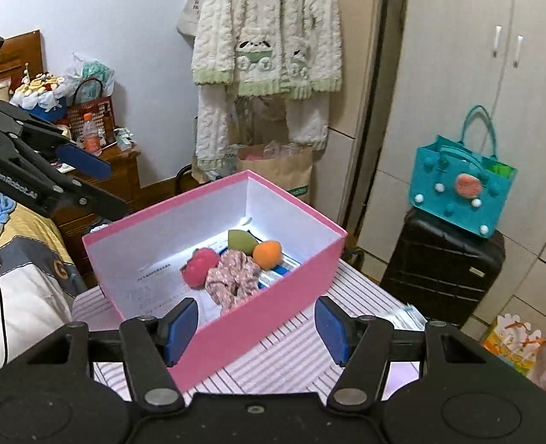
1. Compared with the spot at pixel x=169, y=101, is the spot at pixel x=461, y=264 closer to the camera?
yes
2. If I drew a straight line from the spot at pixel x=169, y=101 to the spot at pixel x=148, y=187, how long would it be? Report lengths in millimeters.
500 millimetres
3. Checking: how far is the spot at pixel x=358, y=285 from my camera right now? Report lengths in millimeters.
495 millimetres
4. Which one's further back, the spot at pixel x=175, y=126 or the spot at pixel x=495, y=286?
the spot at pixel x=175, y=126
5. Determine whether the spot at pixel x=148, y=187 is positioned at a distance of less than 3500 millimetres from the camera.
yes
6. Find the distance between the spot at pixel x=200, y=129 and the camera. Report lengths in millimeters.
1118 millimetres
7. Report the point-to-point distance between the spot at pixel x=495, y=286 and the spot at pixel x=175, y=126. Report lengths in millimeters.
1706 millimetres
